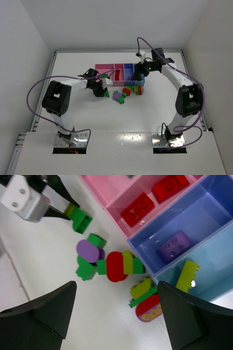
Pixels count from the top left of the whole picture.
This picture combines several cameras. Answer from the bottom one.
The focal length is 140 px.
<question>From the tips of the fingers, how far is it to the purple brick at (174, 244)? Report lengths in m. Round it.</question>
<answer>It measures 0.16 m.</answer>
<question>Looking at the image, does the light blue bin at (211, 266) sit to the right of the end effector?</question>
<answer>Yes</answer>
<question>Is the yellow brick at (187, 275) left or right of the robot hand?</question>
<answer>Right!</answer>
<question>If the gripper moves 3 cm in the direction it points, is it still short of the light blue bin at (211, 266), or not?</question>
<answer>Yes</answer>
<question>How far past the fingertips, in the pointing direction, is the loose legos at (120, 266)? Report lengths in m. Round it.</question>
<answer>Roughly 0.10 m ahead of the tips.</answer>
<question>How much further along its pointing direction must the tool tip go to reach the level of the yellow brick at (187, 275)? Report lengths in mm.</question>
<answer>Approx. 62 mm.</answer>
